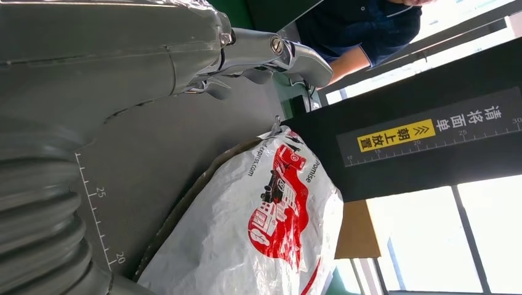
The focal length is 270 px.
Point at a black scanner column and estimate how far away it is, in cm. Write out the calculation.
Location: (418, 141)
Edges: (402, 80), (439, 186)
Size in pixels = √((439 - 402)² + (186 - 80)²) = 112 px
Real size ≈ 13.8 cm
Depth = focal length · real size / size in pixels = 270 · 13.8 / 112 = 33.3 cm
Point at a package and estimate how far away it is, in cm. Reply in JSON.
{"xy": [265, 228], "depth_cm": 21.1}
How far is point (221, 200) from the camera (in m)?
0.215
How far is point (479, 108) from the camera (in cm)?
29.4
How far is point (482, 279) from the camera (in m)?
2.473
